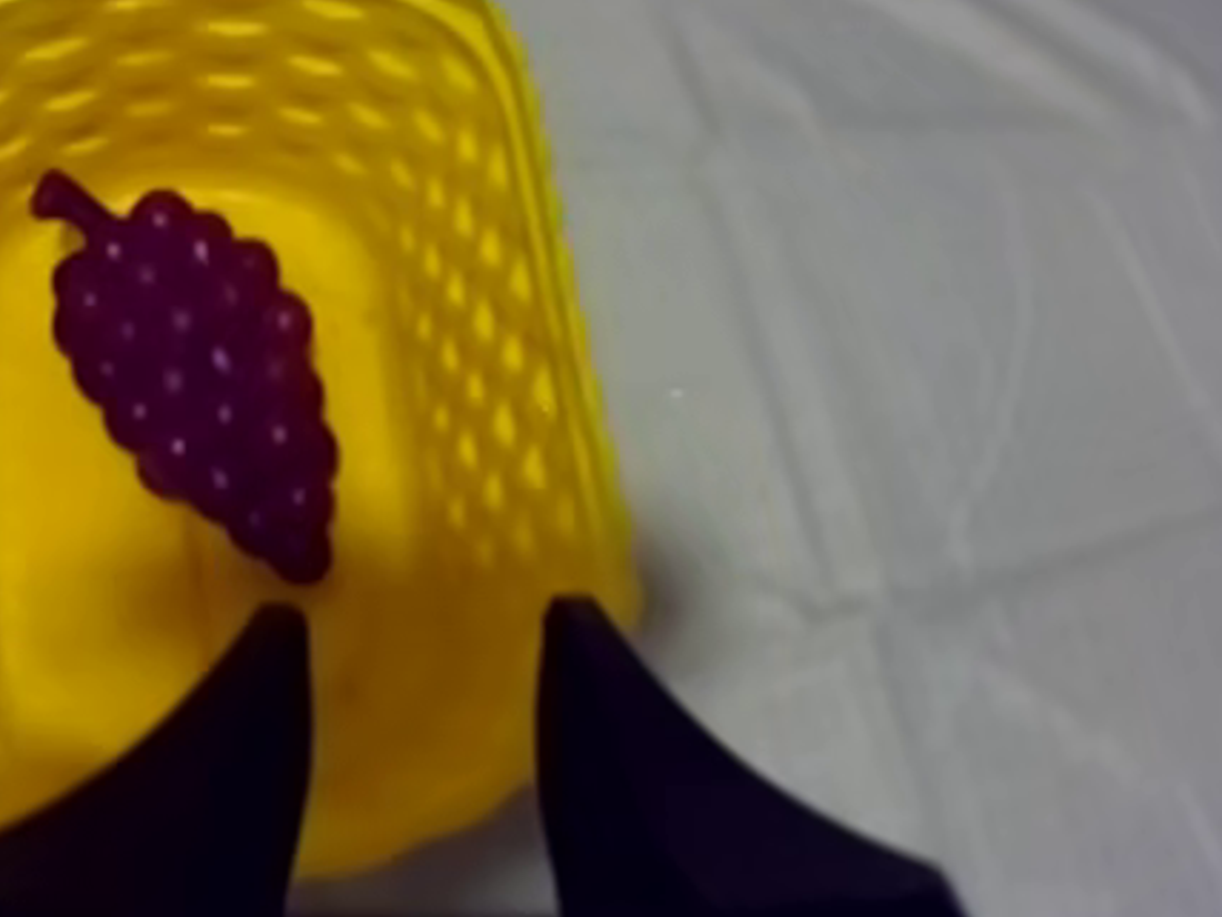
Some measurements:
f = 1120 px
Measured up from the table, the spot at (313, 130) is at 3.3 cm.
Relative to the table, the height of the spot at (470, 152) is 6.5 cm.
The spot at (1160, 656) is 0.0 cm above the table.
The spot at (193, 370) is 4.5 cm above the table.
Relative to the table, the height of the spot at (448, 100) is 6.9 cm.
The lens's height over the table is 30.7 cm.
